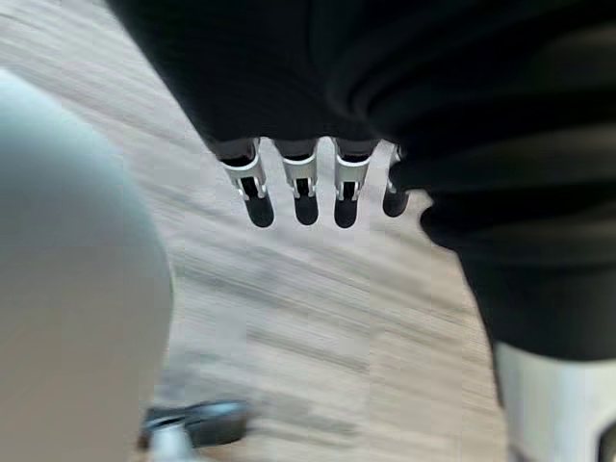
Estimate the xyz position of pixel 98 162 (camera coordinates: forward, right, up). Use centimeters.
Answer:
(17.1, -12.7, 4.6)

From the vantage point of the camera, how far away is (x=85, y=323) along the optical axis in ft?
0.478

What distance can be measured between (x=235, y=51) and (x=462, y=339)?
2.448 ft

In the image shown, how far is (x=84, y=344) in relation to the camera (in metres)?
0.147

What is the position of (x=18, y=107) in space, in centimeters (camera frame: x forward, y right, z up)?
(13.7, -14.3, 6.4)

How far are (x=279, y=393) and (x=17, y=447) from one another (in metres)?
0.446

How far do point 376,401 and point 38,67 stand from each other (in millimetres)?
871

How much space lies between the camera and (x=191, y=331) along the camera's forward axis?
509 millimetres

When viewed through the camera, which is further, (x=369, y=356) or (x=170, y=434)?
(x=369, y=356)

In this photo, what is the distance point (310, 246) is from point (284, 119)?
20.18 inches

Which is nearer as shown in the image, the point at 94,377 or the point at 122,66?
the point at 94,377

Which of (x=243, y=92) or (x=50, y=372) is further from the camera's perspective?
(x=50, y=372)

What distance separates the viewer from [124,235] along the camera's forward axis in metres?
0.164

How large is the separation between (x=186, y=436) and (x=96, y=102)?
0.585m

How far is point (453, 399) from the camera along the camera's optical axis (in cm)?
63.9

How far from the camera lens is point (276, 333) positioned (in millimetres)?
552

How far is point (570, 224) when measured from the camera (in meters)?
0.053

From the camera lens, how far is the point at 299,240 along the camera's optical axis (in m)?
0.592

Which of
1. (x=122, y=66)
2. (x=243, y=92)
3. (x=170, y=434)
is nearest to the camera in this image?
(x=243, y=92)

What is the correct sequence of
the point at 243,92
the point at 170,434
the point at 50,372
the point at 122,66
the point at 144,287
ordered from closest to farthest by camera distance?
the point at 243,92
the point at 50,372
the point at 144,287
the point at 170,434
the point at 122,66

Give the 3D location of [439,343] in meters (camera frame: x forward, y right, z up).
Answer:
(0.650, 0.274, -0.228)

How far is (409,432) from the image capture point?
0.601 m

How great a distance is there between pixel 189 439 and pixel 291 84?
1.844 feet
